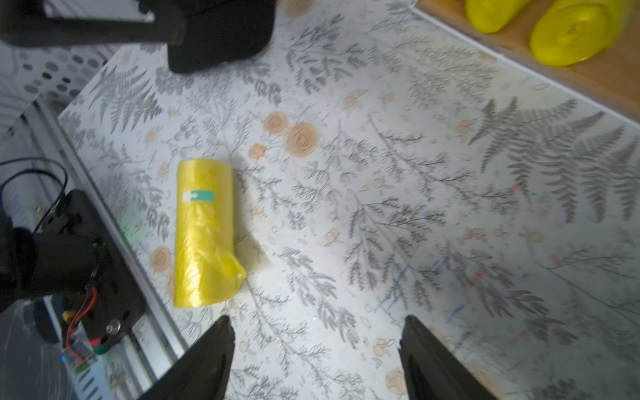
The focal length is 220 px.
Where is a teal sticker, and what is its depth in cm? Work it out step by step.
Location: (194, 195)
Edge pixels: (182, 196), (214, 195)
Apparent size = √((214 − 182)² + (196 − 195)²) = 32 px
True size ≈ 2.9 cm
Distance = focal length × true size ÷ apparent size = 220 × 2.9 ÷ 32 = 19.9 cm
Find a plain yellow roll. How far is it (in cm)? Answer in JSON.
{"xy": [490, 14], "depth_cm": 19.9}
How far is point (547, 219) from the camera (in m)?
0.186
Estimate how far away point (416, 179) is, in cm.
21.7
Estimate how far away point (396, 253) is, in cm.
20.7
